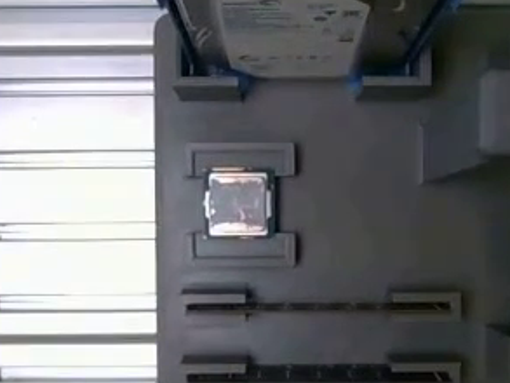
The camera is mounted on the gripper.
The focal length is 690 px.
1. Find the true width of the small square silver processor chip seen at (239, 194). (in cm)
3.5
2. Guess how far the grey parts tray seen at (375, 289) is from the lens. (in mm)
370
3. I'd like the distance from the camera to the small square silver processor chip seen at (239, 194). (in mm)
356
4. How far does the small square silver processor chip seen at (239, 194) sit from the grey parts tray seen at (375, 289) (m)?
0.089
